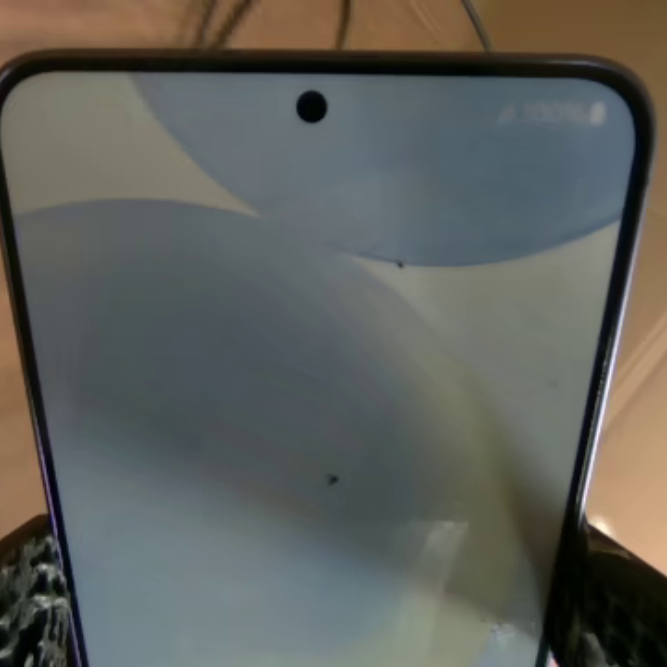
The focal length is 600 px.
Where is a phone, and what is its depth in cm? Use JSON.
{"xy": [317, 232], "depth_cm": 6.8}
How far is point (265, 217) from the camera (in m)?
0.068
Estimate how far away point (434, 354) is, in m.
0.074
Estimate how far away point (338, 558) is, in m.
0.085
